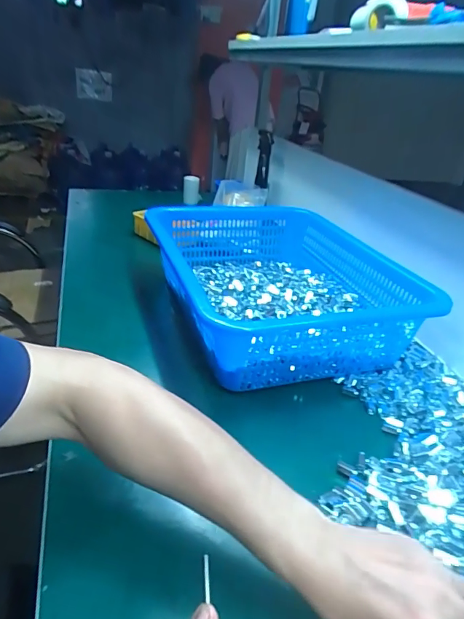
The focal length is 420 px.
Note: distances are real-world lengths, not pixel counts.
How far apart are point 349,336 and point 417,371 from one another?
153mm

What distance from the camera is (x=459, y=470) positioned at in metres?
0.45

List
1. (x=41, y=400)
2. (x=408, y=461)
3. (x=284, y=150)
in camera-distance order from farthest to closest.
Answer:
(x=284, y=150), (x=408, y=461), (x=41, y=400)

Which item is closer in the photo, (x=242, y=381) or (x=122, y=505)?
(x=122, y=505)

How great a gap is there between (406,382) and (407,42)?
455 millimetres

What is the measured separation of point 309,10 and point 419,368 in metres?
0.92

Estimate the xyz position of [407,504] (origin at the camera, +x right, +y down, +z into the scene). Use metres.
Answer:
(0.170, 0.189, 0.412)

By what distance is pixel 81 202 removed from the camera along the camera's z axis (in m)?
1.21

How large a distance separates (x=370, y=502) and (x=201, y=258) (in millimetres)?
574

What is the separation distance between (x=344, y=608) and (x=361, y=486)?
0.17m

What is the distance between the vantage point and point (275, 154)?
1154 millimetres

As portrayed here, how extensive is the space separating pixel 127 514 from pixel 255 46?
953mm

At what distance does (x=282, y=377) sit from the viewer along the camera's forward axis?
562 millimetres

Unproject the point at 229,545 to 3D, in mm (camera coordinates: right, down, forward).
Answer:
(-2, 217, 392)

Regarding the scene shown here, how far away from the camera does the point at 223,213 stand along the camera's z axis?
0.84 metres

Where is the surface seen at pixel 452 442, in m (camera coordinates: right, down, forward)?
(0.250, 0.151, 0.481)

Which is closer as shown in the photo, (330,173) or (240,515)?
(240,515)

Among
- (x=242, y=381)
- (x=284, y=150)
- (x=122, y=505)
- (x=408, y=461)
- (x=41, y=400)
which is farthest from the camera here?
(x=284, y=150)

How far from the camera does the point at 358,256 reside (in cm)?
74.8

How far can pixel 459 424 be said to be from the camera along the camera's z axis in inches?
19.85

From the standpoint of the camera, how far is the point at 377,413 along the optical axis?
0.56m

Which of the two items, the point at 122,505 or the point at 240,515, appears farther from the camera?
the point at 122,505

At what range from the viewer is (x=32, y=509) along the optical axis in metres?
1.21
